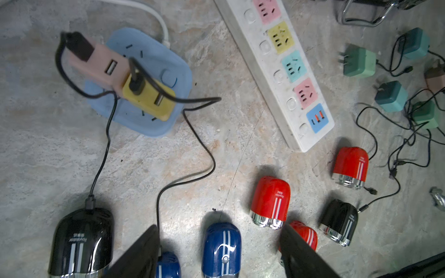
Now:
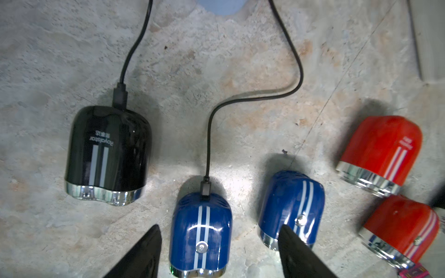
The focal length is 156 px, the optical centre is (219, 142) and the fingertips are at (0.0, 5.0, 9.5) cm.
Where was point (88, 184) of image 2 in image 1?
[67, 272]
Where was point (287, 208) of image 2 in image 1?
[216, 252]
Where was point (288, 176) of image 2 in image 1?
[215, 229]
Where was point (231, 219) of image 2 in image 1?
[180, 269]
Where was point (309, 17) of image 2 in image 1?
[214, 126]
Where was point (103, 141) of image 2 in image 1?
[79, 240]
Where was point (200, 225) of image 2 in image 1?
out of view
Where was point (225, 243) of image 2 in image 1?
out of view
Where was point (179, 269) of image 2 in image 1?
out of view
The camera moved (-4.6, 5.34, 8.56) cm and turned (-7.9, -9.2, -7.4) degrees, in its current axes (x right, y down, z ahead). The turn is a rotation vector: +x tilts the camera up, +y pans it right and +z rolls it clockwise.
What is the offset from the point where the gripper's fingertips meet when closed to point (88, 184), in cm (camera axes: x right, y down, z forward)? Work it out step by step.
Same point in image 1: (67, 272)
Lens distortion: small, but non-square pixels can throw off triangulation
Depth by eye ≈ 11.0 cm
Right of the camera ≈ -9.2 cm
Down from the camera ≈ 2.8 cm
From the fingertips = (right, down, depth) - fingertips = (-9.2, 2.8, 11.0) - (0.0, 5.0, 9.5) = (-9.2, -2.2, 1.5) cm
If I closed now, would that point be between the fingertips? no
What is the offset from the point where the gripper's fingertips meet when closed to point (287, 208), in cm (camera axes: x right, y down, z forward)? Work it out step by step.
Same point in image 1: (216, 252)
Lens distortion: small
With the camera's turn undone = (216, 252) rotated by (7.9, 9.2, 7.4) degrees = (229, 223)
Shift in x = 229 - 287 = -58 px
Pixels from centre = 229 - 219 = 10 px
Depth = (focal length · move right - pixels from centre · move ahead) / shift = (156 · (-4.6) - 10 · 8.56) / (-58) = (-717.6 - 85.6) / (-58) = -803.2 / (-58) = 13.8 cm
Right of the camera ≈ 6.0 cm
Down from the camera ≈ 5.6 cm
From the fingertips = (right, down, depth) - fingertips = (6.0, 5.6, 13.8) - (0.0, 5.0, 9.5) = (6.0, 0.6, 4.3) cm
If I closed now, would that point be between the fingertips? no
